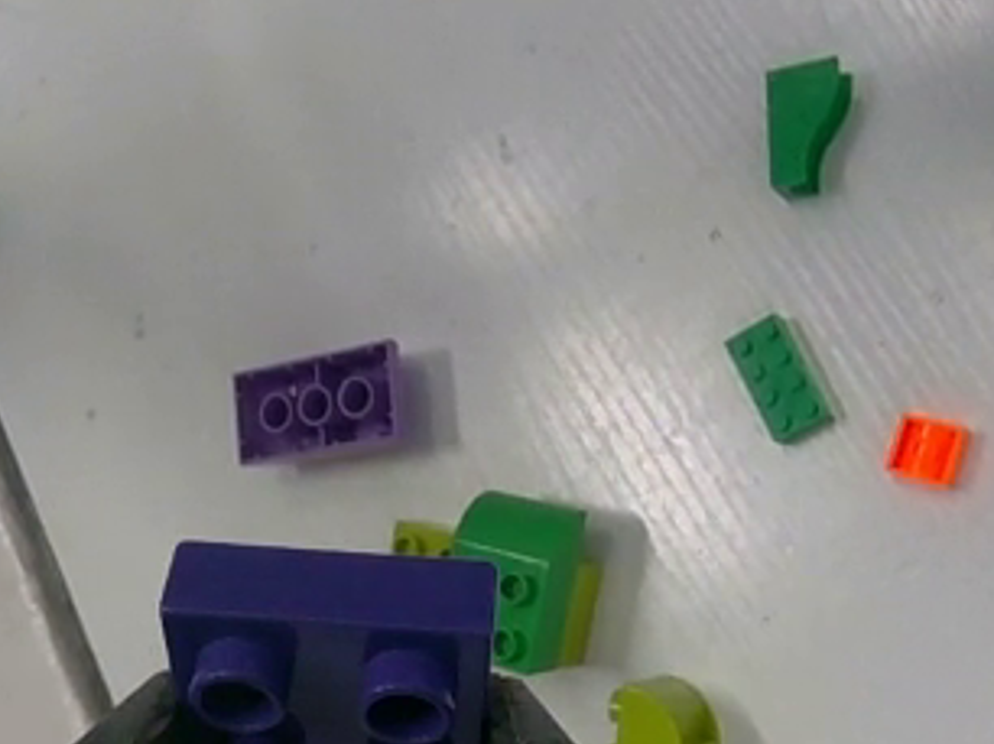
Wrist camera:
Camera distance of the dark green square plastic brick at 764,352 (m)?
From the viewpoint of this photo, the dark green square plastic brick at 764,352 is 0.348 m away.
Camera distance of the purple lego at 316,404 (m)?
From the viewpoint of this photo, the purple lego at 316,404 is 0.420 m away.
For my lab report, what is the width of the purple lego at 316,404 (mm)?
The real width of the purple lego at 316,404 is roughly 31 mm.
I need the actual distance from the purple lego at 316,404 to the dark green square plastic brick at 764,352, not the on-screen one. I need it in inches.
The direct distance between the purple lego at 316,404 and the dark green square plastic brick at 764,352 works out to 5.7 in.
